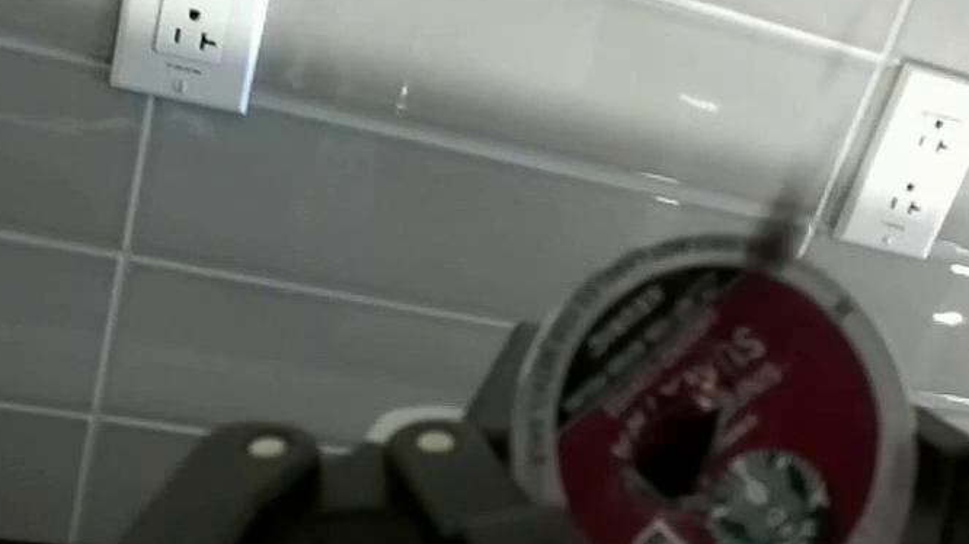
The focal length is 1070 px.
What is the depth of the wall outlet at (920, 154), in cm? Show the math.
Actual span ~ 11.3 cm
Endpoints: (883, 249), (953, 75)
Span in pixels = sqrt((953 - 883)**2 + (249 - 75)**2) = 188 px
Depth = focal length * actual span / span in pixels = 1070 * 11.3 / 188 = 64.3 cm
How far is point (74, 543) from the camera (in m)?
0.649
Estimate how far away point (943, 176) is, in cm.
66.4
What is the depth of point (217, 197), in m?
0.581
